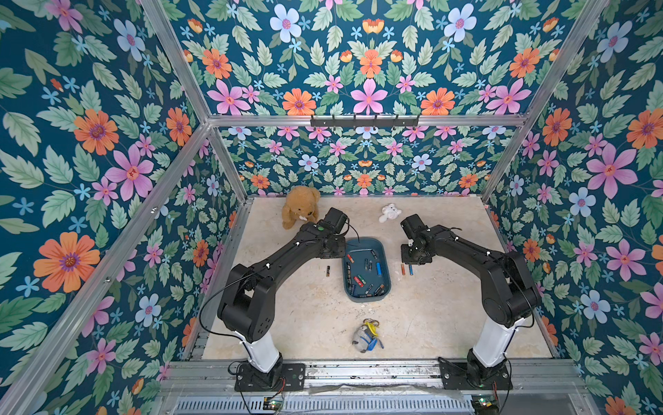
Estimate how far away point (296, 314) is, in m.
0.881
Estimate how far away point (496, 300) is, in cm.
50.0
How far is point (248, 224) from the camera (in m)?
1.131
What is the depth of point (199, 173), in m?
0.944
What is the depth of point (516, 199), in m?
1.050
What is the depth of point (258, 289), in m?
0.461
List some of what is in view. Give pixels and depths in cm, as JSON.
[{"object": "teal plastic storage box", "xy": [366, 265], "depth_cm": 98.2}, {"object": "grey plush toy keychain", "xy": [365, 339], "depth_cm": 77.8}, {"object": "small white plush bunny", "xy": [389, 211], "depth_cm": 112.0}]
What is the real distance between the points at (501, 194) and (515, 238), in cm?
21.2
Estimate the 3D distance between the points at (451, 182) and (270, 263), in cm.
98.7
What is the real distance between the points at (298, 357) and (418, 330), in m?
0.399
